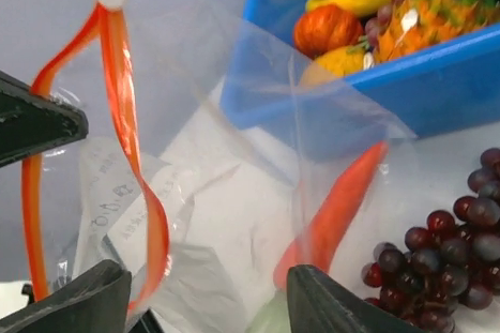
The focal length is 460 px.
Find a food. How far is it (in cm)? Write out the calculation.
Pixel: (329, 27)
Opposite edges: (294, 40), (357, 18)
Size in pixels = √((357 - 294)² + (40 - 18)²) = 67 px
Real size ≈ 7.3 cm
Distance from the camera = focal length · real size / size in pixels = 460 · 7.3 / 67 = 50.1 cm
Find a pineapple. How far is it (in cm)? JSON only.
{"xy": [436, 12], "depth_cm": 35.7}
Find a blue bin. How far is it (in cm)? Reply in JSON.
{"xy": [489, 76], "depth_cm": 34.2}
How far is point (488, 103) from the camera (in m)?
0.374
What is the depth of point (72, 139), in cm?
26.6
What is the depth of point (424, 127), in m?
0.422
